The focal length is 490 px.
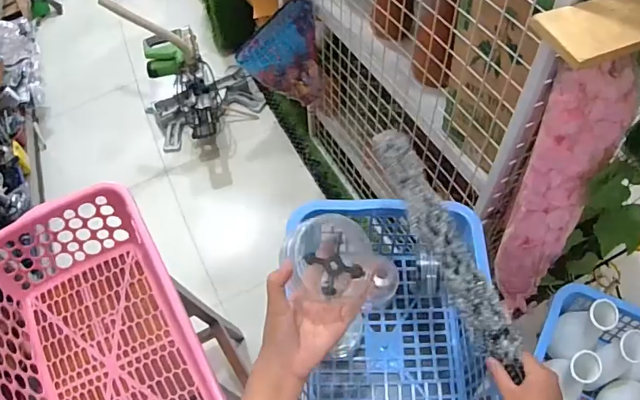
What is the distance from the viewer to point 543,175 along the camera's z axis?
0.699 metres

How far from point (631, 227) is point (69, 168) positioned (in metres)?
2.045

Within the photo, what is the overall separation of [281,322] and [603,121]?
532mm

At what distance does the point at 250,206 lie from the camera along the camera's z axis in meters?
1.795

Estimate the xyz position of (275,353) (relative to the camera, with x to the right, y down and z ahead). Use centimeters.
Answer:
(-4.7, 15.2, 46.4)

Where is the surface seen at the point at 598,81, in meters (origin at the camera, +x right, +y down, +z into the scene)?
(0.383, -0.160, 0.576)

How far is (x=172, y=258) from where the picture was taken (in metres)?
1.663

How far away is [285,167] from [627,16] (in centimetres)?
151.1

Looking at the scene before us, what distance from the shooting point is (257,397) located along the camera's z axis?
17.76 inches

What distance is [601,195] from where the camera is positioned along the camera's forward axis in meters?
0.816

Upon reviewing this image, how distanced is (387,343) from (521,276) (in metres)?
0.303

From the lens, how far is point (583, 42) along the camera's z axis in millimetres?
464

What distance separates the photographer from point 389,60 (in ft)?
3.516

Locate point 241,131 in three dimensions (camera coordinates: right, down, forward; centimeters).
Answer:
(-32.2, -27.5, 194.7)

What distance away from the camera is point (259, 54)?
138.0 centimetres

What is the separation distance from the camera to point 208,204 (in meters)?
1.792

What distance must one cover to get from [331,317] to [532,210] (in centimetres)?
43.7
